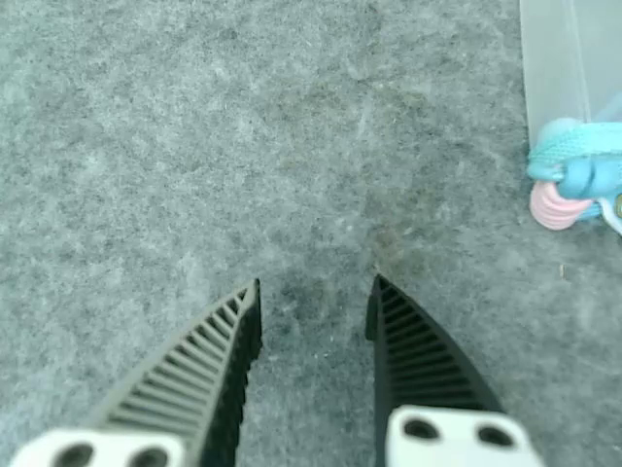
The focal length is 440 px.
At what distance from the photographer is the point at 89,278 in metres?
0.159

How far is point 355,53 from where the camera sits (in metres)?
0.170

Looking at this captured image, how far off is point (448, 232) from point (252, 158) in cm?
7.6

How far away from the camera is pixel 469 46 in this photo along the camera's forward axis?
0.169 meters

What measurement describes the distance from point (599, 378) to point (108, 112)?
0.648 feet

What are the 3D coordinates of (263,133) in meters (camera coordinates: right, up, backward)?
(-0.018, 0.039, -0.165)

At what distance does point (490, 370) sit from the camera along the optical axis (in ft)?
0.469

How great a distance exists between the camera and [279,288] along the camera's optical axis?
0.153 meters

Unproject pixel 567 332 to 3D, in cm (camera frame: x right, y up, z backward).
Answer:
(8.3, -3.1, -14.4)

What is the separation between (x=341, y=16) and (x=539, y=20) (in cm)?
7.4

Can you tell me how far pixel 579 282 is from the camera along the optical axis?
0.483 ft

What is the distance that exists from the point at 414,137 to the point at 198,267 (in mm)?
92

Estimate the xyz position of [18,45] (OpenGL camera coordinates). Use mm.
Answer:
(-121, 80, -180)

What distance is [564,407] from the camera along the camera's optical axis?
13.9 centimetres

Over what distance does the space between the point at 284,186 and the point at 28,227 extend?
0.097 metres

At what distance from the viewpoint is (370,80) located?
0.167 m

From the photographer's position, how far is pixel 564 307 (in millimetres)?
146

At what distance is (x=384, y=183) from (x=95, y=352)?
11.8 centimetres
